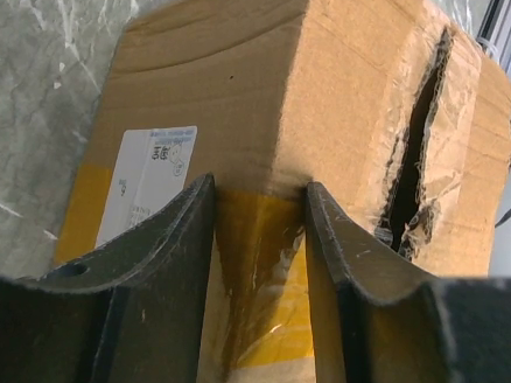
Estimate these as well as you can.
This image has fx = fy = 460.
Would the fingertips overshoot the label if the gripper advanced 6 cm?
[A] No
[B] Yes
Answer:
[B] Yes
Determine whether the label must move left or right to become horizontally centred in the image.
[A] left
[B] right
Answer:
[B] right
